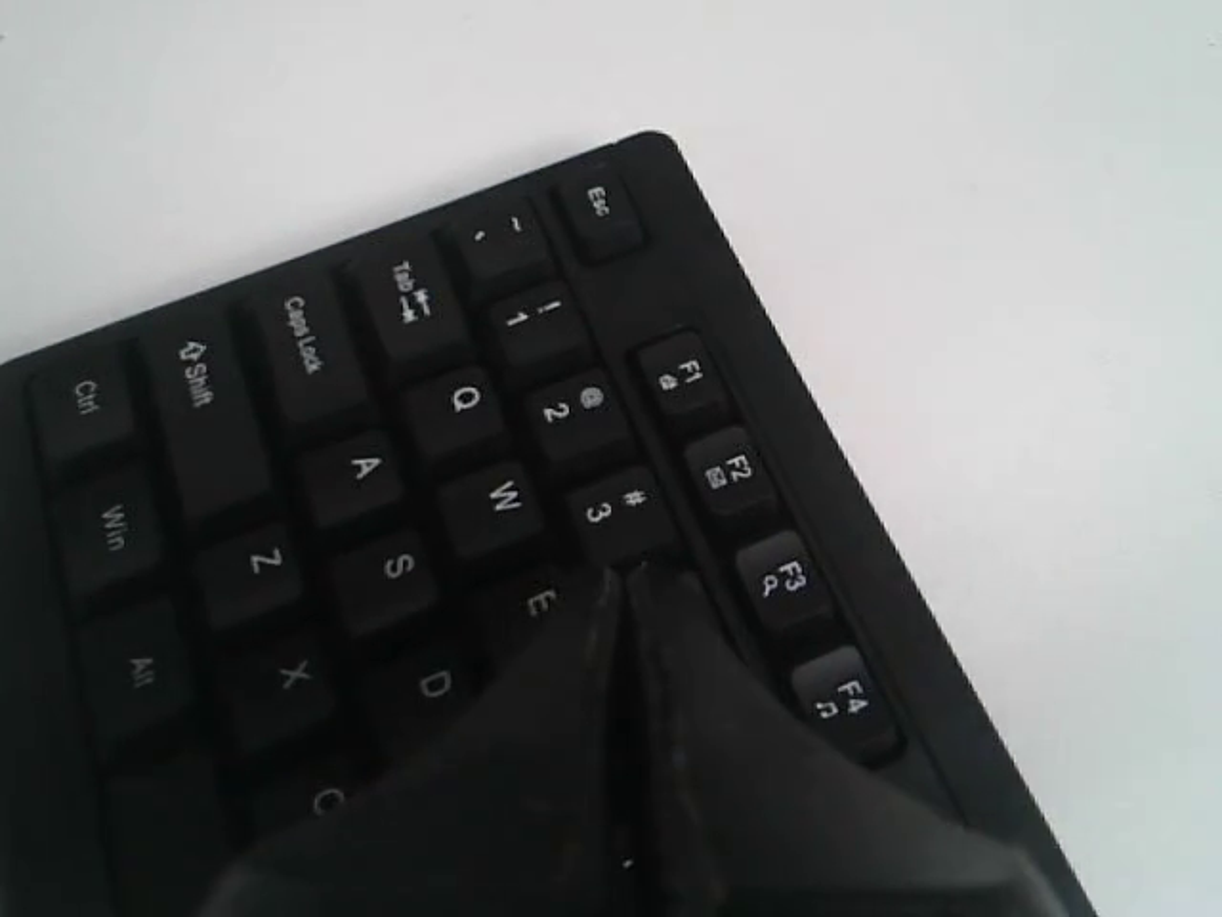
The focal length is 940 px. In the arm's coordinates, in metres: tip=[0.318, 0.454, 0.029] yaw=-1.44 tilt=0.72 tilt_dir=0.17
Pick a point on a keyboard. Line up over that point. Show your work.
Keyboard: at (308, 491)
Going straight down, the gripper lands at: (621, 711)
Error right in the picture ≈ -0.053 m
Error up in the picture ≈ 0.033 m
Picture right, in the arm's axes = (cos(yaw), sin(yaw)) = (cos(-1.44), sin(-1.44)) = (0.130, -0.991)
Picture up, in the arm's axes = (-sin(yaw), cos(yaw)) = (0.991, 0.130)
Move = error right × picture right + error up × picture up = -0.053 × (0.130, -0.991) + 0.033 × (0.991, 0.130) = (0.026, 0.057) m
New position = tip + move = (0.318, 0.454) + (0.026, 0.057) = (0.344, 0.511) m
Distance to move = √(0.026² + 0.057²) = 0.063 m
Lined up before the move (within 0.02 m)? 0.063 ≥ 0.02, so no
